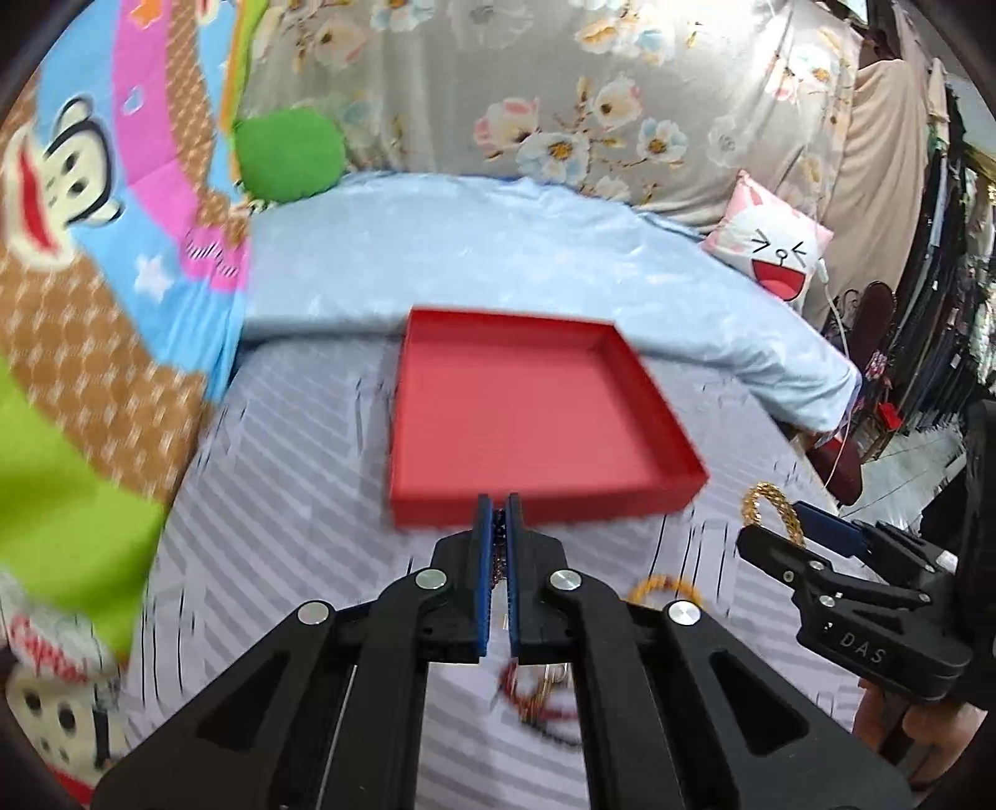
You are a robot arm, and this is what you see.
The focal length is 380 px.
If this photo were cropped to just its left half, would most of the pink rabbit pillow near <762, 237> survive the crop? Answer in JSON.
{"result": "no"}
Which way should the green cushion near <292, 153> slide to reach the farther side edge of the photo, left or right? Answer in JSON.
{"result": "right"}
